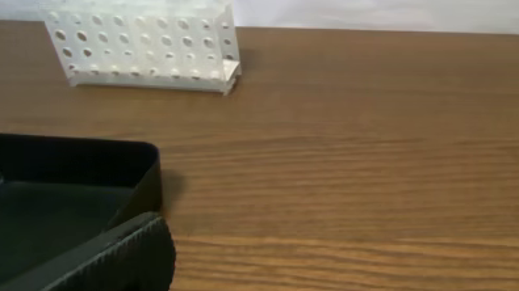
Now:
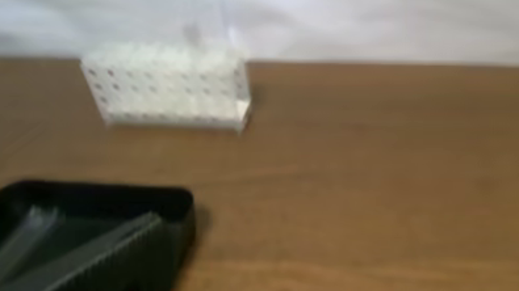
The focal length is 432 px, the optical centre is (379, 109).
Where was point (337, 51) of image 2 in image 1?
[339, 16]
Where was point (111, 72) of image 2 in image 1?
[74, 18]
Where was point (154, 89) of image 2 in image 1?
[126, 40]
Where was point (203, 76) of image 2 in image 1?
[183, 24]
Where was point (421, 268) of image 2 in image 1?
[441, 243]
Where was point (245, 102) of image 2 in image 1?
[233, 62]
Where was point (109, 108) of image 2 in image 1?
[74, 63]
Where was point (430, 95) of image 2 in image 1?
[445, 61]
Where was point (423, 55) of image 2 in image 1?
[436, 22]
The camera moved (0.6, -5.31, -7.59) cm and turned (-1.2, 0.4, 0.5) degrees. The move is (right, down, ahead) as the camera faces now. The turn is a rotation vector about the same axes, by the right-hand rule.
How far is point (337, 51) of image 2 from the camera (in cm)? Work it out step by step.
Same point in image 1: (339, 16)
Lens distortion: small
Corrected for the turn = (339, 16) rotated by (1.2, -0.4, -0.5) degrees = (335, 7)
Disparity in y = 7 − 51 = -44 px
Pixels from centre = 7 − 109 = -102 px
Depth = (focal length × move down − pixels from centre × move ahead) / disparity = (432 × (-5.31) − (-102) × (-7.59)) / (-44) = (-2293.92 − 774.18) / (-44) = -3068.1 / (-44) = 69.7 cm
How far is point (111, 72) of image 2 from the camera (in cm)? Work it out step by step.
Same point in image 1: (74, 18)
Lens distortion: small
Corrected for the turn = (74, 18) rotated by (1.2, -0.4, -0.5) degrees = (67, 11)
Disparity in y = 11 − 72 = -61 px
Pixels from centre = 11 − 109 = -98 px
Depth = (focal length × move down − pixels from centre × move ahead) / disparity = (432 × (-5.31) − (-98) × (-7.59)) / (-61) = (-2293.92 − 743.82) / (-61) = -3037.74 / (-61) = 49.8 cm
